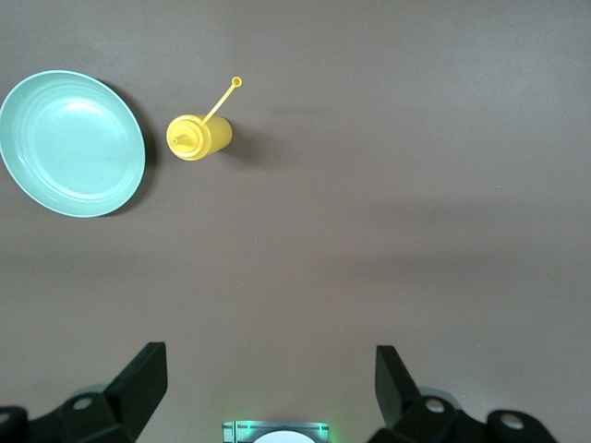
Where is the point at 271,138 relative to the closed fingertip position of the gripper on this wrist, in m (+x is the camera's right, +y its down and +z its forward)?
(-0.028, -0.181, 0.351)

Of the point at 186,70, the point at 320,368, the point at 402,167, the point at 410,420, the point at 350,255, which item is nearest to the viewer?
the point at 410,420

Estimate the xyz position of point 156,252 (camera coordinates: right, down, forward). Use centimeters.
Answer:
(-22.3, 4.6, 56.2)

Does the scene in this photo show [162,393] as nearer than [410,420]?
No

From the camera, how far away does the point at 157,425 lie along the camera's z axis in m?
0.659

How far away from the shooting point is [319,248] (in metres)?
0.564

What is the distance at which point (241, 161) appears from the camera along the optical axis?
52.4cm

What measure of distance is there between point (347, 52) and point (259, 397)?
58.7 centimetres

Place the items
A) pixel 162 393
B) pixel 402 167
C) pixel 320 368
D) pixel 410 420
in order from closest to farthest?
pixel 410 420 < pixel 162 393 < pixel 402 167 < pixel 320 368

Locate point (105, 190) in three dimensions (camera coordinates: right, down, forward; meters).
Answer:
(-0.285, -0.048, 0.528)

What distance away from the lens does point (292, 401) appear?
0.647 metres

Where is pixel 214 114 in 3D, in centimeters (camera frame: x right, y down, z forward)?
(-11.7, -15.3, 50.4)

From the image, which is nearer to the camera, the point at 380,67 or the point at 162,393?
the point at 162,393

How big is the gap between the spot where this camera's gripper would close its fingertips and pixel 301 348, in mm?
479

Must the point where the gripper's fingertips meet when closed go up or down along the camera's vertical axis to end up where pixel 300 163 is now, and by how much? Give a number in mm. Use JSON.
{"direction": "up", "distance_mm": 147}

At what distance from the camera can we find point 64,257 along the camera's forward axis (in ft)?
1.846

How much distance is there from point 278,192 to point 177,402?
17.02 inches

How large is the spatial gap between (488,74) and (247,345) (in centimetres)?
55.9

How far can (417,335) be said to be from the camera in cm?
61.2

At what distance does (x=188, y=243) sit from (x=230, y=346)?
0.196 meters

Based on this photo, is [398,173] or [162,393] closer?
[162,393]

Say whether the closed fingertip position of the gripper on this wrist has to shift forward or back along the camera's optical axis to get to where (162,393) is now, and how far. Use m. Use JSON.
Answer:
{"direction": "back", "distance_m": 0.021}

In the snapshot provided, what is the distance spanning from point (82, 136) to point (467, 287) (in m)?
0.637

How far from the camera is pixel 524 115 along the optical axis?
511 mm

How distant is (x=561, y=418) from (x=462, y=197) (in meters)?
0.489

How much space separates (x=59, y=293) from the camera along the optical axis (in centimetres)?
58.0

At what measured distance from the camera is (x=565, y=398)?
653mm
